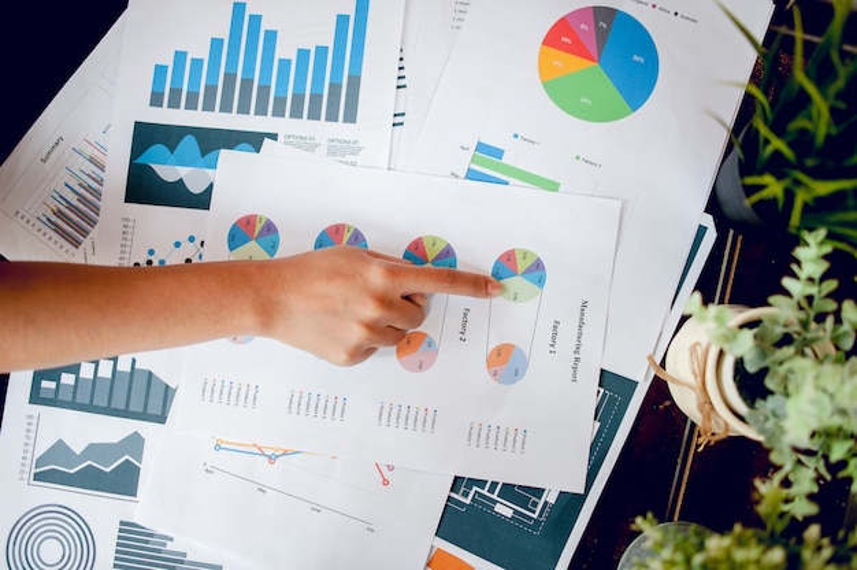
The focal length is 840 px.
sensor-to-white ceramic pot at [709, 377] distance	22 inches
